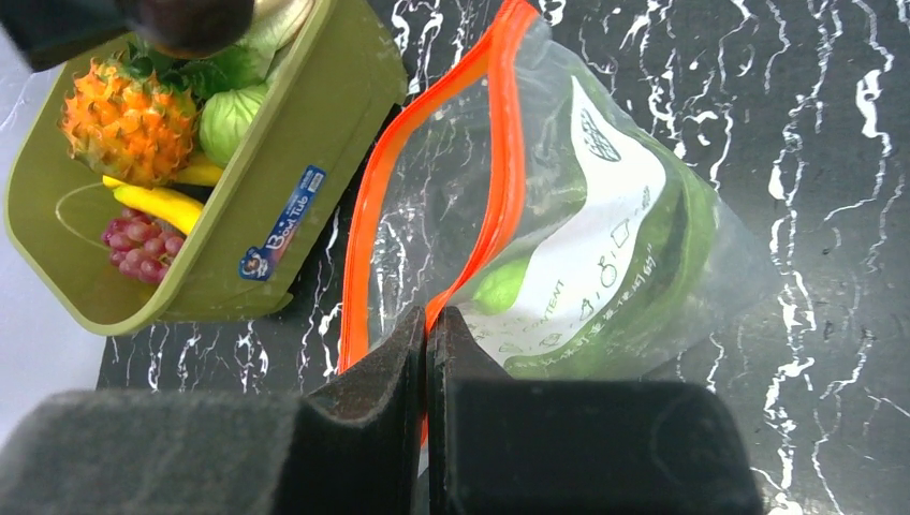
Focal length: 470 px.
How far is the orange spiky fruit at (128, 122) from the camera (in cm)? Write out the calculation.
Actual size ≈ 9.8 cm
Endpoints: (100, 173), (156, 74)
Apparent size = √((156 − 100)² + (173 − 74)²) = 114 px
Depth = focal length × actual size ÷ apparent size = 470 × 9.8 ÷ 114 = 40.4 cm
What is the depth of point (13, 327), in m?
0.558
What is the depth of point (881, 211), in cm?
32.8
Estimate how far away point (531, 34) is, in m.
0.169
